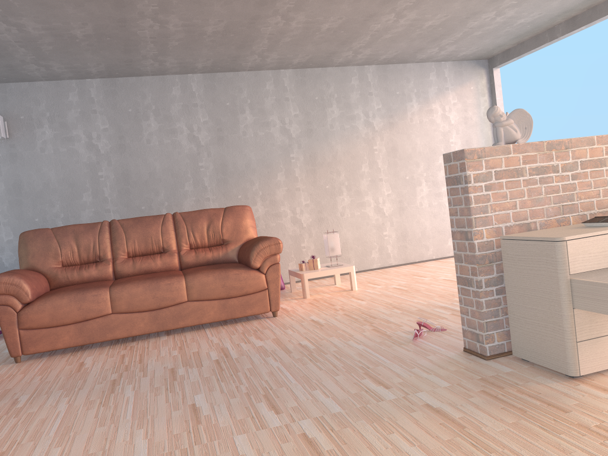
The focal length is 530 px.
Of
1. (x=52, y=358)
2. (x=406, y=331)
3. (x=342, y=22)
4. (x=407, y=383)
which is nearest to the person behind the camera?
(x=407, y=383)

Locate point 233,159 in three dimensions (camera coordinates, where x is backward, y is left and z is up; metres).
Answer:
(-5.93, 0.80, 0.77)

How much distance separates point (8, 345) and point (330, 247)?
2.88 m

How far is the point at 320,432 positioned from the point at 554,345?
1.10 metres

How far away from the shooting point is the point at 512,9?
4937 mm

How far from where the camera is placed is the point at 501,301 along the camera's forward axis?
104 inches

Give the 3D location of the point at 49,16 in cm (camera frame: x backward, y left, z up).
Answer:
(-383, 185, 154)

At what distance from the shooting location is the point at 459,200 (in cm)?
268

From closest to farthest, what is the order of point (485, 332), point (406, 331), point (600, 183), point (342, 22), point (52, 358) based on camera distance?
point (485, 332) → point (600, 183) → point (406, 331) → point (52, 358) → point (342, 22)

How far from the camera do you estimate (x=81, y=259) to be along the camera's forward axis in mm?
4554

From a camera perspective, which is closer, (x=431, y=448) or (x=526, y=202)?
(x=431, y=448)

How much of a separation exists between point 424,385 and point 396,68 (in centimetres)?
492

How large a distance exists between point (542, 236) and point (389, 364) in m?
1.00

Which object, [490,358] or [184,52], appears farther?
[184,52]

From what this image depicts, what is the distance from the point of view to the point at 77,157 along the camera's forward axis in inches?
216

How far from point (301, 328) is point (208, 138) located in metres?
2.88

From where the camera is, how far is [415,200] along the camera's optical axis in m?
6.55

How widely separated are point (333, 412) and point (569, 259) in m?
1.18

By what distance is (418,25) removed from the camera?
5.09m

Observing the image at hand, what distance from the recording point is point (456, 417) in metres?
2.02

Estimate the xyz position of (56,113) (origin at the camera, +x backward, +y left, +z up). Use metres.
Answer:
(-5.44, 2.55, 1.18)

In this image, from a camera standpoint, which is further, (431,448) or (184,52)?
(184,52)

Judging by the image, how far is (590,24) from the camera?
5280 millimetres
